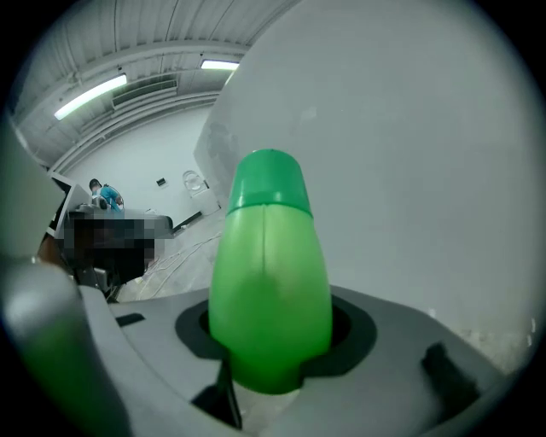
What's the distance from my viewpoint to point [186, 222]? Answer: Roughly 2.57 m.
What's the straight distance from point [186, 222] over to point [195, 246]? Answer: Roughly 1.87 m.
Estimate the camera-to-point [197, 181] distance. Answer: Roughly 2.42 m.
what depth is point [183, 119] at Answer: Roughly 2.24 m.
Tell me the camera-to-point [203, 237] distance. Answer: Roughly 1.28 m.
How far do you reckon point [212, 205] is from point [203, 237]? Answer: Roughly 1.19 m.
